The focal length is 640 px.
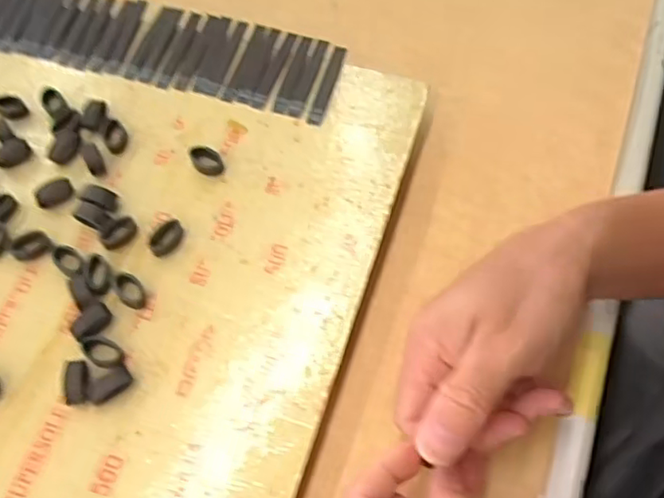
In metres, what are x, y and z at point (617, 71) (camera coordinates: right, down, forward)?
(0.188, -0.117, 0.422)

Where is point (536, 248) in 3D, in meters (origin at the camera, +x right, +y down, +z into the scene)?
(0.092, 0.000, 0.288)

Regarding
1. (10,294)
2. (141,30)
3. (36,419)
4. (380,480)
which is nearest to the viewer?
(380,480)

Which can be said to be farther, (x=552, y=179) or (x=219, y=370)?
(x=552, y=179)

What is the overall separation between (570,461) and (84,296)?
261 mm

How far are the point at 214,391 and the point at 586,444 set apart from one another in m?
0.189

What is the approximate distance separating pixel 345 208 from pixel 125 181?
5.22 inches

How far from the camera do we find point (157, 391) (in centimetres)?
32.2

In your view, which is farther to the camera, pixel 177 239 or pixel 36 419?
pixel 177 239

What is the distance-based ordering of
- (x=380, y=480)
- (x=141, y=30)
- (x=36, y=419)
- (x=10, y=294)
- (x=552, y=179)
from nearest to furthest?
(x=380, y=480)
(x=36, y=419)
(x=10, y=294)
(x=552, y=179)
(x=141, y=30)

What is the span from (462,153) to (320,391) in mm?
177

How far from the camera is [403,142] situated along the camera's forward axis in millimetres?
383

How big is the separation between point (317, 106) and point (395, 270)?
4.48 inches

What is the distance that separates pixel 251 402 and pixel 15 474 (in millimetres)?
116

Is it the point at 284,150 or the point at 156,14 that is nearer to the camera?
the point at 284,150

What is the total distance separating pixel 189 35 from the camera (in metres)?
0.426

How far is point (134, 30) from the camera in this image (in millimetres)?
430

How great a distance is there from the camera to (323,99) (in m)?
0.399

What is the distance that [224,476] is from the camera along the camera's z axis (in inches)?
11.94

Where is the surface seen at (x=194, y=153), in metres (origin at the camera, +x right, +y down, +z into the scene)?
(-0.081, -0.057, 0.379)

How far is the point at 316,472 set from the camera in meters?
0.320

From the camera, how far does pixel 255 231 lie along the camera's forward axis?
362 millimetres

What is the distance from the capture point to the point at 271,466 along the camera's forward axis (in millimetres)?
306
